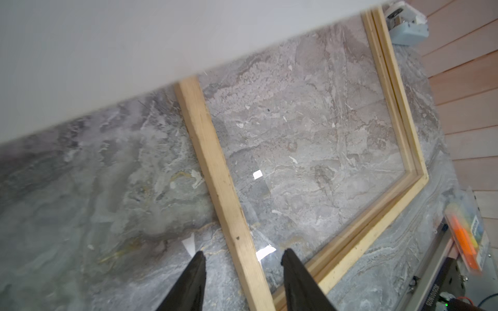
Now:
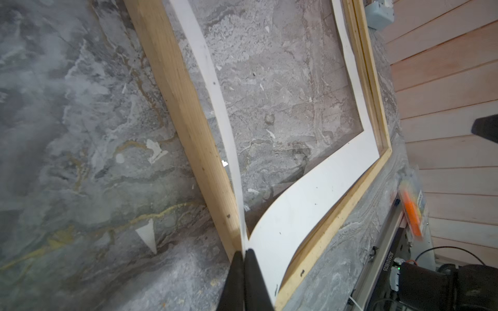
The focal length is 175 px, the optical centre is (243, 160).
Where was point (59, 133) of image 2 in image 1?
[136, 168]
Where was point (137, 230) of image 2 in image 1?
[182, 241]
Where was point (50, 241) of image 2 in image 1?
[127, 245]
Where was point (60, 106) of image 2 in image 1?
[137, 149]
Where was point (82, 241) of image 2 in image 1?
[146, 247]
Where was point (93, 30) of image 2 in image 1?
[159, 93]
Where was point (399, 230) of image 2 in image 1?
[447, 260]
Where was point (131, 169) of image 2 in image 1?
[180, 193]
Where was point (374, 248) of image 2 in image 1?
[415, 278]
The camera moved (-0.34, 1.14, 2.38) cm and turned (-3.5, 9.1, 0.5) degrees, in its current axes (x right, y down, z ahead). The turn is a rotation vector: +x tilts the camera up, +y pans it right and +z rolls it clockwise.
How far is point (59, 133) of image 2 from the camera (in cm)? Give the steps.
Same point in image 1: (136, 168)
Lens distortion: small
Corrected for the turn = (136, 168) rotated by (3.5, -9.1, -0.5) degrees = (94, 159)
Disparity in x = 94 - 59 = 35 px
Pixels from centre = 94 - 243 = -149 px
Depth = (focal length * move right - pixels from centre * move ahead) / disparity = (175 * (-0.34) - (-149) * 2.38) / 35 = (-59.5 - (-354.62)) / 35 = 295.12 / 35 = 8.4 cm
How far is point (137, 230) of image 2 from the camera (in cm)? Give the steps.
Same point in image 1: (182, 241)
Lens distortion: small, but non-square pixels can throw off triangulation
Depth by eye ≈ 10.3 cm
